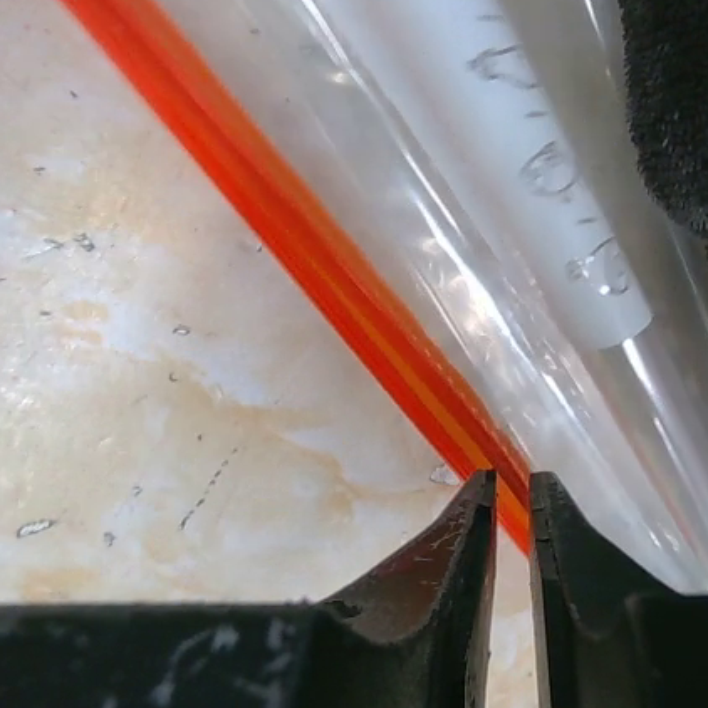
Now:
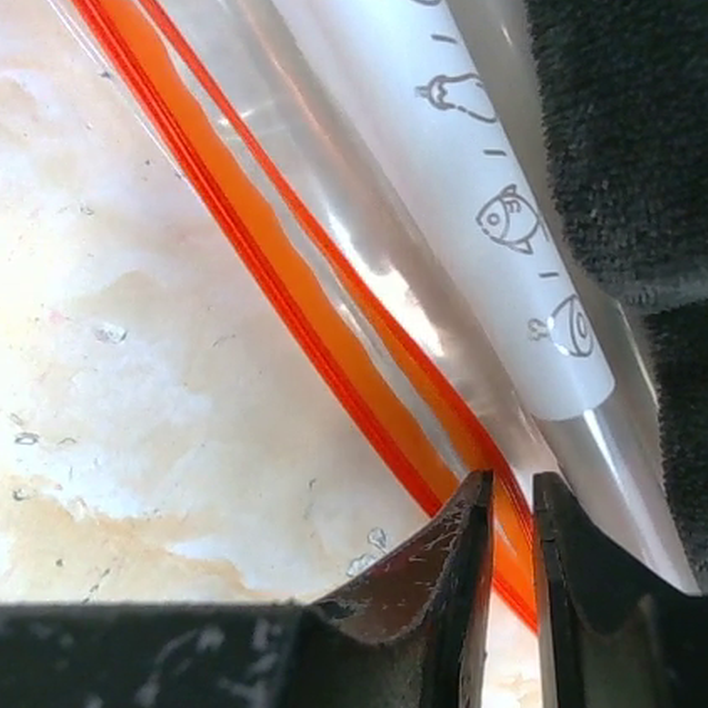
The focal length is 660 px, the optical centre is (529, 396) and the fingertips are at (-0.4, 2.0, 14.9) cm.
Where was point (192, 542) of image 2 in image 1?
[304, 432]
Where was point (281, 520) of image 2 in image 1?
[379, 422]
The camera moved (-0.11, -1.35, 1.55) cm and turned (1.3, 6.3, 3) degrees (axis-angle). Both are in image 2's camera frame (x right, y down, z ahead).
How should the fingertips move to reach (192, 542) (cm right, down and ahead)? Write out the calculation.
In image 1: (304, 432)
Lens distortion: small
With the camera's turn undone = (304, 432) rotated by (-1.3, -6.3, -3) degrees = (222, 463)
Parallax in y = 463 - 542 = -79 px
Pixels from centre = 463 - 396 = 67 px
Depth = (focal length × move down - pixels from centre × move ahead) / parallax = (660 × (-1.35) - 67 × 1.55) / (-79) = (-891 - 103.85) / (-79) = -994.85 / (-79) = 12.6 cm
Right of the camera = (x - centre x) × depth / focal length = (192 - 529) × 12.6 / 660 = -6.4 cm
Down from the camera = (y - centre y) × depth / focal length = (542 - 396) × 12.6 / 660 = 2.8 cm
Offset = (right, down, depth) - fingertips = (-6.4, 2.8, 12.6) - (-0.4, 2.0, 14.9) = (-6.0, 0.8, -2.3) cm
If I closed now, would that point be between the fingertips? no
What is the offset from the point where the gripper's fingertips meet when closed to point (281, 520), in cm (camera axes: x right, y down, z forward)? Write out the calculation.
In image 1: (379, 422)
Lens distortion: small
With the camera's turn undone = (379, 422) rotated by (-1.3, -6.3, -3) degrees = (302, 448)
Parallax in y = 448 - 520 = -72 px
Pixels from centre = 448 - 396 = 52 px
Depth = (focal length × move down - pixels from centre × move ahead) / parallax = (660 × (-1.35) - 52 × 1.55) / (-72) = (-891 - 80.6) / (-72) = -971.6 / (-72) = 13.5 cm
Right of the camera = (x - centre x) × depth / focal length = (281 - 529) × 13.5 / 660 = -5.1 cm
Down from the camera = (y - centre y) × depth / focal length = (520 - 396) × 13.5 / 660 = 2.5 cm
Offset = (right, down, depth) - fingertips = (-5.1, 2.5, 13.5) - (-0.4, 2.0, 14.9) = (-4.7, 0.5, -1.4) cm
If I closed now, would that point be between the fingertips? maybe
